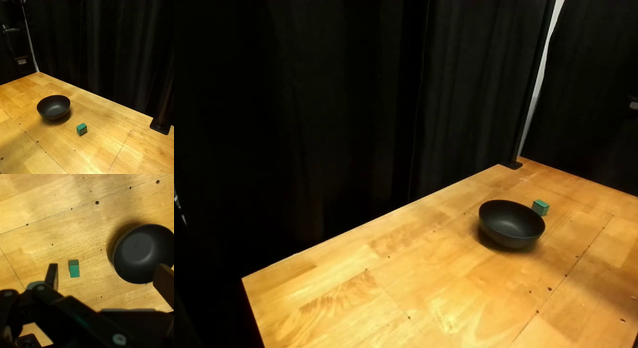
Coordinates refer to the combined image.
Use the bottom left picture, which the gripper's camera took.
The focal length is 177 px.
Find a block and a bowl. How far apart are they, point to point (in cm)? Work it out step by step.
Block: pixel (74, 268), depth ≈ 53.1 cm
Bowl: pixel (144, 251), depth ≈ 55.1 cm
Offset across the image ≈ 22.4 cm
Depth offset = 55.1 - 53.1 = 2.0 cm
Distance = sqrt(offset across the image^2 + depth offset^2) = sqrt(22.4^2 + 2.0^2) = 22.5 cm
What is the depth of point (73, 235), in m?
0.520
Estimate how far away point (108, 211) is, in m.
0.494
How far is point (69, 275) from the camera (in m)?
0.578
